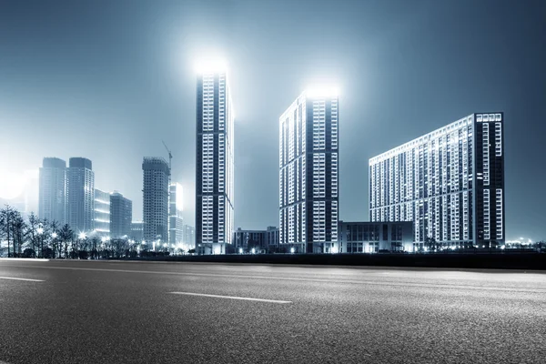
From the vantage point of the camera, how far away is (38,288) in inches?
354

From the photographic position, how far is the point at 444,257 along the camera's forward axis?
1289 inches

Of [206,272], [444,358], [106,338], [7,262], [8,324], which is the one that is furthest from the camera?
[7,262]

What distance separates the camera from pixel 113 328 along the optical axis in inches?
194

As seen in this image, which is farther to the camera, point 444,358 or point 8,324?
point 8,324

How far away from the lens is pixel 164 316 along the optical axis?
5625 mm

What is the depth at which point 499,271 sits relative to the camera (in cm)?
1603

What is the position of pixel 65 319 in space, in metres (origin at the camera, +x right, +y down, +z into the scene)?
(-2.32, 1.54, 5.46)

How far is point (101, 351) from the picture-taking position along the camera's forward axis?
154 inches

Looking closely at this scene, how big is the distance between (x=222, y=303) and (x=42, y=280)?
20.0ft

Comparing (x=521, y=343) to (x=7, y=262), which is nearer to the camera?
(x=521, y=343)

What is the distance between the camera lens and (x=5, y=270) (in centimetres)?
1534

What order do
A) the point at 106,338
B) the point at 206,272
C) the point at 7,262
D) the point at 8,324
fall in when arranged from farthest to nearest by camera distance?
the point at 7,262
the point at 206,272
the point at 8,324
the point at 106,338

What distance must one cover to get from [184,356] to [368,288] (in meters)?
5.61

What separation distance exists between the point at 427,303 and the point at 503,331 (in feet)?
6.90

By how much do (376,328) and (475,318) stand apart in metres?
1.31

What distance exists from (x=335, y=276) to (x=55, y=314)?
8304 millimetres

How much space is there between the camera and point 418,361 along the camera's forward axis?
343 cm

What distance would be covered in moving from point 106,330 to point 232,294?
3.23 meters

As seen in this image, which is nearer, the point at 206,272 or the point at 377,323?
the point at 377,323

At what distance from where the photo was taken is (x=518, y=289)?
8664 mm

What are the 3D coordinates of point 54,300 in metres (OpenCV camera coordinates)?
(-3.22, 1.75, 7.18)

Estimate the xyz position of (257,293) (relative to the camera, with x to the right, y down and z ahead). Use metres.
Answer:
(-0.25, 1.83, 8.00)
